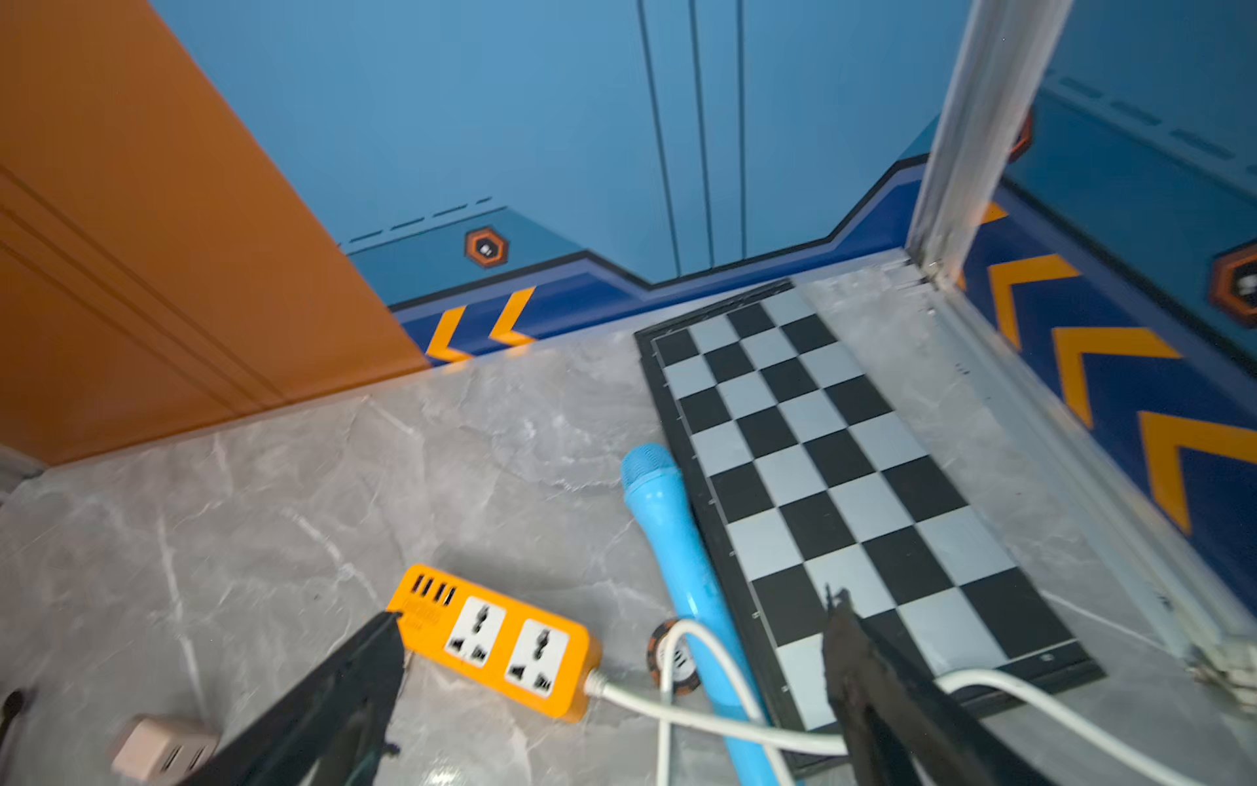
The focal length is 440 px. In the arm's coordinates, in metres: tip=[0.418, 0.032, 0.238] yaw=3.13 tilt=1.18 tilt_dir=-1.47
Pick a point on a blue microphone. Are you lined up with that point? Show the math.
Blue microphone: at (664, 518)
Spot straight below the gripper: (703, 723)
Error right in the image ≈ -0.014 m
Error up in the image ≈ 0.110 m
Image right, in the arm's axes = (cos(yaw), sin(yaw)) = (cos(3.13), sin(3.13)) = (-1.000, 0.012)
Image up, in the arm's axes = (-sin(yaw), cos(yaw)) = (-0.012, -1.000)
Move = error right × image right + error up × image up = -0.014 × (-1.000, 0.012) + 0.110 × (-0.012, -1.000) = (0.013, -0.110) m
Target = tip + move = (0.418, 0.032) + (0.013, -0.110) = (0.431, -0.078) m
Length of the move = √(0.013² + (-0.110)²) = 0.111 m
Lined up (within 0.02 m)? 0.111 ≥ 0.02, so no
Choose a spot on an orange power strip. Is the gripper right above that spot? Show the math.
Orange power strip: at (503, 648)
Spot straight below the gripper: (703, 723)
Error right in the image ≈ -0.127 m
Error up in the image ≈ 0.040 m
Image right, in the arm's axes = (cos(yaw), sin(yaw)) = (cos(3.13), sin(3.13)) = (-1.000, 0.012)
Image up, in the arm's axes = (-sin(yaw), cos(yaw)) = (-0.012, -1.000)
Move = error right × image right + error up × image up = -0.127 × (-1.000, 0.012) + 0.040 × (-0.012, -1.000) = (0.127, -0.042) m
Target = tip + move = (0.418, 0.032) + (0.127, -0.042) = (0.545, -0.010) m
Length of the move = √(0.127² + (-0.042)²) = 0.134 m
Lined up (within 0.02 m)? 0.134 ≥ 0.02, so no
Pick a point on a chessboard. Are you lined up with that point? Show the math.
Chessboard: at (816, 434)
Spot straight below the gripper: (703, 723)
Error right in the image ≈ 0.100 m
Error up in the image ≈ 0.159 m
Image right, in the arm's axes = (cos(yaw), sin(yaw)) = (cos(3.13), sin(3.13)) = (-1.000, 0.012)
Image up, in the arm's axes = (-sin(yaw), cos(yaw)) = (-0.012, -1.000)
Move = error right × image right + error up × image up = 0.100 × (-1.000, 0.012) + 0.159 × (-0.012, -1.000) = (-0.102, -0.158) m
Target = tip + move = (0.418, 0.032) + (-0.102, -0.158) = (0.316, -0.126) m
Length of the move = √((-0.102)² + (-0.158)²) = 0.188 m
Lined up (within 0.02 m)? 0.188 ≥ 0.02, so no
